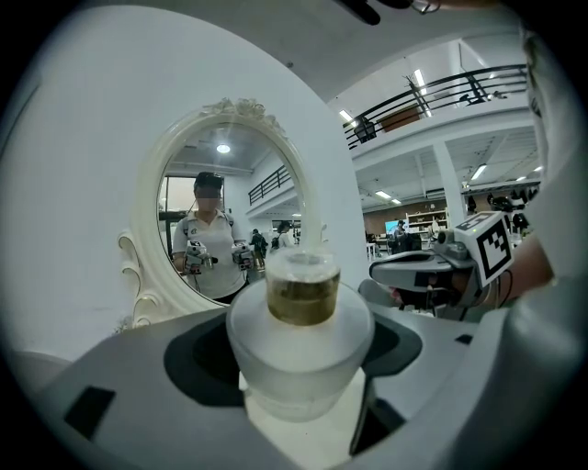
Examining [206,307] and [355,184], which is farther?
[355,184]

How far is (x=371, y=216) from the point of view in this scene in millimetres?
5021

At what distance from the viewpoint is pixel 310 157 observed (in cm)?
57.5

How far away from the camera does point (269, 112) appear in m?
0.437

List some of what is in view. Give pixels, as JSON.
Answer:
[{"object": "clear cap", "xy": [303, 288]}]

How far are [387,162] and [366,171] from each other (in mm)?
528

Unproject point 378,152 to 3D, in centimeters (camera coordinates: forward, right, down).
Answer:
(227.7, 166.5, -164.6)

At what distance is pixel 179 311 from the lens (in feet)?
0.713

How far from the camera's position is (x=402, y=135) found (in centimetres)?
174.6

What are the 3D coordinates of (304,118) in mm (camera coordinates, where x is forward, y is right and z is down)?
(593, 53, -604)

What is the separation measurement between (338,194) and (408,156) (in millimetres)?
2662

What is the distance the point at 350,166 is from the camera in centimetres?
89.7

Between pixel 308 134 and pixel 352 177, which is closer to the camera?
pixel 308 134

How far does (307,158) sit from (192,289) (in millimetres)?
621

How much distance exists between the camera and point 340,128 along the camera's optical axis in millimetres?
914

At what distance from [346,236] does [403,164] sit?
3.121 metres

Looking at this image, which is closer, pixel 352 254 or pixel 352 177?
pixel 352 254

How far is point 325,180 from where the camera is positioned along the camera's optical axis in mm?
636
